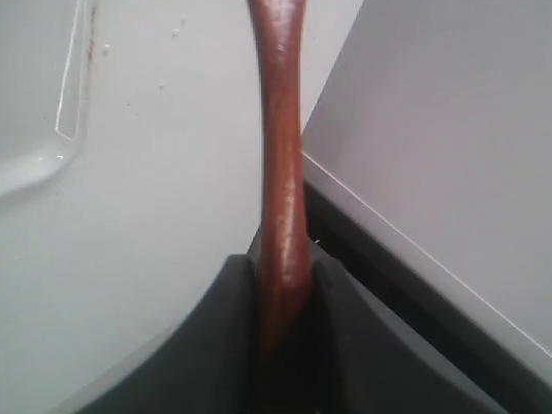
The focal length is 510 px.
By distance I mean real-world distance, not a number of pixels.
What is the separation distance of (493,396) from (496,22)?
710 millimetres

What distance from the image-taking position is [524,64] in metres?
0.759

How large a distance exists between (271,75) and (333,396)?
0.061 metres

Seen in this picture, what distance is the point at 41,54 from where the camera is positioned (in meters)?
0.269

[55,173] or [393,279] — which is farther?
[393,279]

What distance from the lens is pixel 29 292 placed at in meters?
0.395

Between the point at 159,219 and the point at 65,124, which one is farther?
the point at 159,219

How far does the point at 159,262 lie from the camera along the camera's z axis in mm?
530

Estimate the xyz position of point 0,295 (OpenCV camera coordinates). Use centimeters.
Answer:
(-19.5, 6.2, 37.2)

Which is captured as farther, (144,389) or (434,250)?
(434,250)

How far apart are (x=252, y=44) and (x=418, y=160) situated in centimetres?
60.6

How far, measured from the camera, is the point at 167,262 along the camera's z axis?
54.5 centimetres

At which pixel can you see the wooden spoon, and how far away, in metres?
(280, 151), 0.102 metres

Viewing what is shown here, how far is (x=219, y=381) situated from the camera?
73mm

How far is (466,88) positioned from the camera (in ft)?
2.732

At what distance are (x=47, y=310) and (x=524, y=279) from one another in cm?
77.8

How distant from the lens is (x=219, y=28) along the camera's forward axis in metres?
0.369

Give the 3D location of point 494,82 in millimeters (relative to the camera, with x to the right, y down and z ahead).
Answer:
(348, -199, 798)
